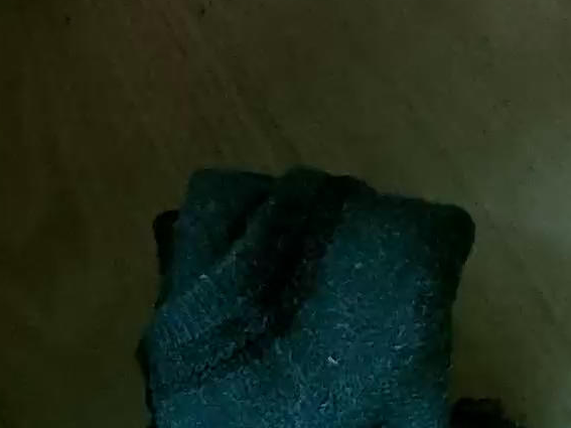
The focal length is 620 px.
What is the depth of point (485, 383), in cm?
15.1
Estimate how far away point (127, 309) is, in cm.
16.0
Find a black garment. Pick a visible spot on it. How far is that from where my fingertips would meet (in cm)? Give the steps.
Where the fingertips would meet: at (290, 418), depth ~ 13.1 cm
Black garment: at (298, 340), depth ~ 9.9 cm
Ahead = object depth - fingertip depth = 9.9 - 13.1 = -3.2 cm
Right of the fingertips ~ 0.1 cm
Down from the fingertips ~ -2.1 cm
Straight-line distance = sqrt(ahead**2 + right**2 + down**2) = sqrt((-3.2)**2 + 0.1**2 + (-2.1)**2) = 3.8 cm
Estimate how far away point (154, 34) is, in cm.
16.6
